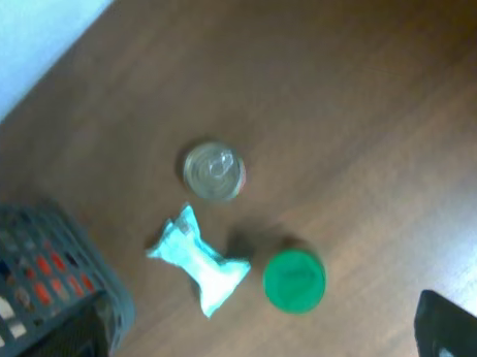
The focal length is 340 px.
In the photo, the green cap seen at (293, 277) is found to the right of the gripper.
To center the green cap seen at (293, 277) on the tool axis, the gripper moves 1in right and 6in down.
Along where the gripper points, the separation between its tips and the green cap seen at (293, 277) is 8in.
